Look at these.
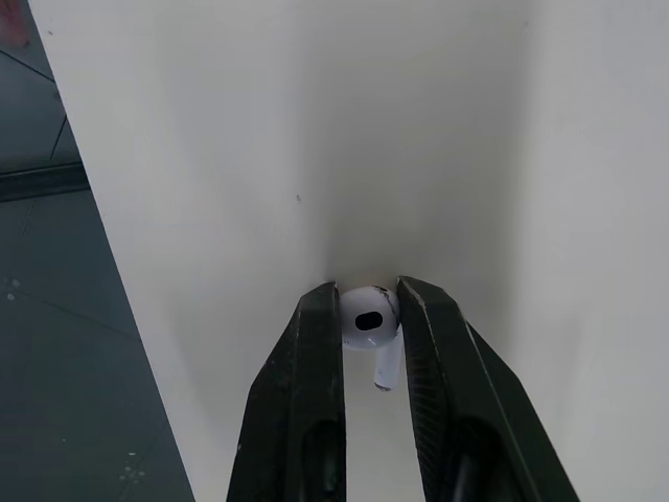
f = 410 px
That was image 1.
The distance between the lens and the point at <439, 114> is 8.8 cm.
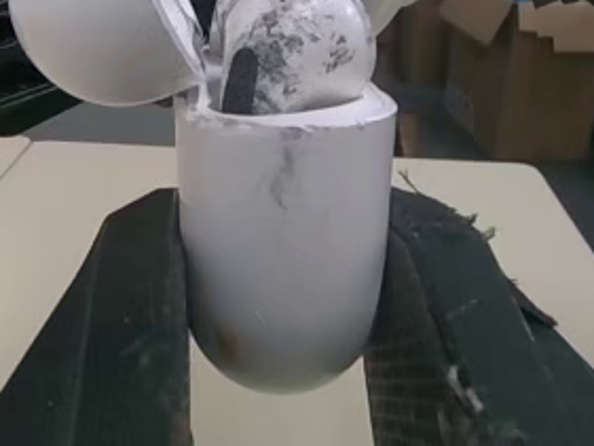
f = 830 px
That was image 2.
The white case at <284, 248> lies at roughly 7.6 cm from the camera.
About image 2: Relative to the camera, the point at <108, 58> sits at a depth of 8.0 cm.
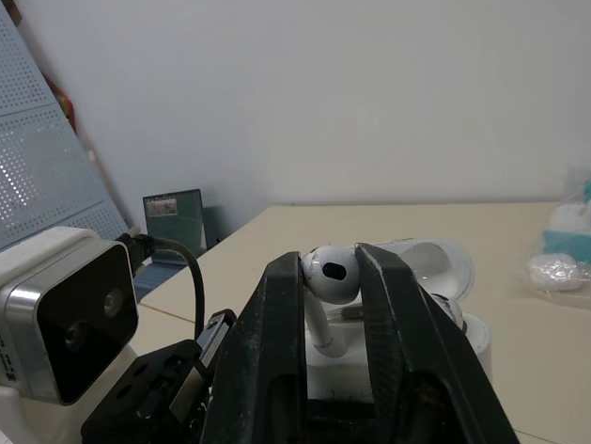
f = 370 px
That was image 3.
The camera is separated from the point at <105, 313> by 12.5 cm.
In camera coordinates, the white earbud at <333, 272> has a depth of 9.2 cm.
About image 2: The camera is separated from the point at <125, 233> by 8.3 cm.
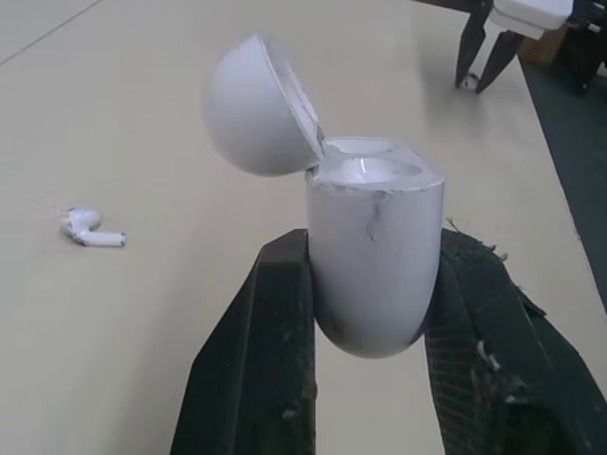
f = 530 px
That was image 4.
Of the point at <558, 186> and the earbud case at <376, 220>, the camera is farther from the point at <558, 186>.
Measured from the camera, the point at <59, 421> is 18.5 cm away.
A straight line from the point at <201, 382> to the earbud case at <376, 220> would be 3.0 cm long.
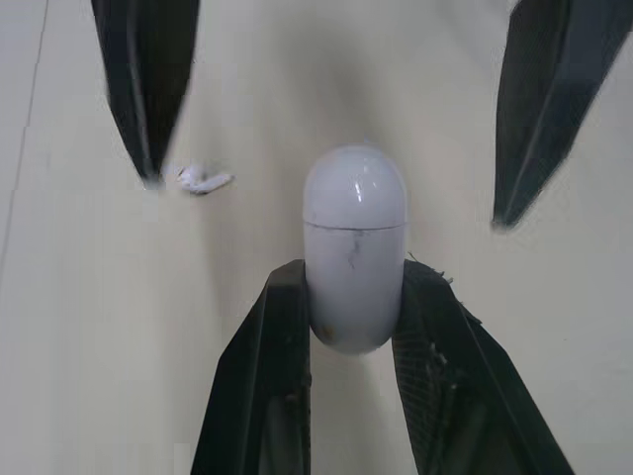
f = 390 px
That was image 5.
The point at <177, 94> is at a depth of 8.9 cm.
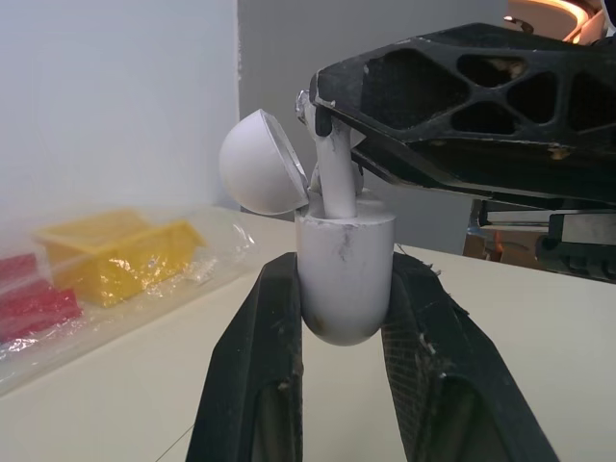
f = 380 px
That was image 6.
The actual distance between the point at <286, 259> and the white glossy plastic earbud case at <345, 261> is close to 1.9 cm.
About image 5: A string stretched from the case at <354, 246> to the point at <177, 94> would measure 5.5 cm.
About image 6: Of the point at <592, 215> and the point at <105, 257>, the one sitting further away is the point at <105, 257>.
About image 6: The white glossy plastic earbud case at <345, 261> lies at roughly 7.3 cm from the camera.
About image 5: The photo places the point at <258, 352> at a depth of 6.4 cm.
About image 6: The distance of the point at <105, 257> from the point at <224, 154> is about 38.5 cm.
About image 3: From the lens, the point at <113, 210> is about 136.6 cm away.
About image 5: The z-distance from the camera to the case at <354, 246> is 7.2 cm.
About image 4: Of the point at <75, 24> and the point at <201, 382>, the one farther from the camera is the point at <75, 24>.
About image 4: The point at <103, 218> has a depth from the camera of 25.6 cm.
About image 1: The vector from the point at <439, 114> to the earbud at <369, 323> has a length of 4.8 cm.
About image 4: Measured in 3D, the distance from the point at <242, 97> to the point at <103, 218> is 20.5 cm.
